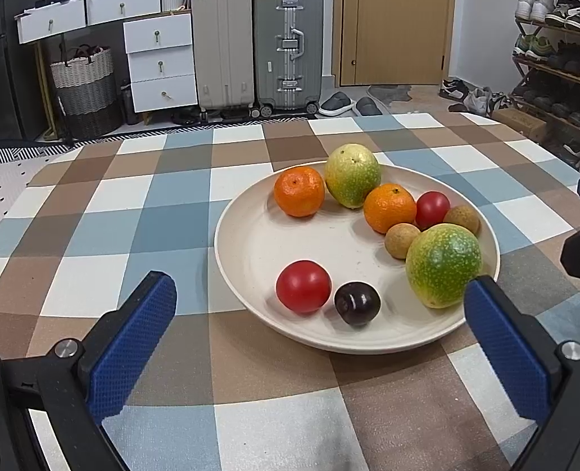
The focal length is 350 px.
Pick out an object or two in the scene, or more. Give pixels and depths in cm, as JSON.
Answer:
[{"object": "shoe rack", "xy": [574, 48], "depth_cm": 100.8}, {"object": "cream plate", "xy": [250, 250], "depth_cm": 25.3}, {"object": "checked table", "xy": [161, 216], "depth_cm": 29.6}]

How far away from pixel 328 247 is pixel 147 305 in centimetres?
18.0

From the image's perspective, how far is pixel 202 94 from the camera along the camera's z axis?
1.60m

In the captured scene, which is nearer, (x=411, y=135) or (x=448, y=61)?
(x=411, y=135)

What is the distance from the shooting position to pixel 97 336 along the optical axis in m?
0.07

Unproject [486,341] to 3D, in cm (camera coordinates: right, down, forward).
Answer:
(5.5, 3.3, 8.5)

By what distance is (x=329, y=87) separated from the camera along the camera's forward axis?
2.13 meters

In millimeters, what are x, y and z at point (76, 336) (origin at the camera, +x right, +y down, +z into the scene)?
(-141, 73, 190)

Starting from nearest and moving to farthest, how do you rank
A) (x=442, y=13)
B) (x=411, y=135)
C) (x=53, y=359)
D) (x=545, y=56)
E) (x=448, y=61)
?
1. (x=53, y=359)
2. (x=411, y=135)
3. (x=545, y=56)
4. (x=442, y=13)
5. (x=448, y=61)

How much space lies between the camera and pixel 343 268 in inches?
9.37

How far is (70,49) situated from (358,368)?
2.33 meters

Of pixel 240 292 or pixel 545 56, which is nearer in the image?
pixel 240 292

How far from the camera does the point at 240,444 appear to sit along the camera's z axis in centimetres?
14.7

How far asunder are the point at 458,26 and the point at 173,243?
2.62m

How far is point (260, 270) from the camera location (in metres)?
0.24

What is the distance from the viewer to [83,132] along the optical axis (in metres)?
1.55

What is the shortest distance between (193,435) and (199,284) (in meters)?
0.11

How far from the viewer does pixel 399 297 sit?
215mm
